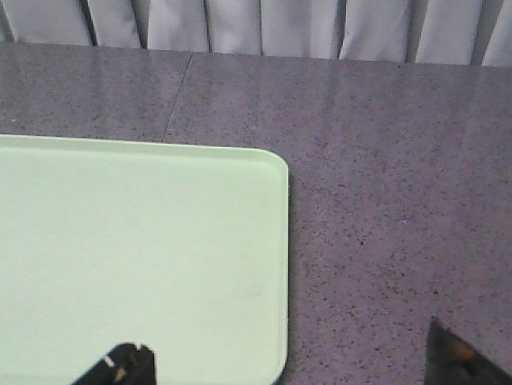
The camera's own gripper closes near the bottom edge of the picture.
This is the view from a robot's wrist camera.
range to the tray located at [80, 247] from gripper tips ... 32 cm
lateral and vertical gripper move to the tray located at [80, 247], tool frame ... left 15 cm / down 8 cm
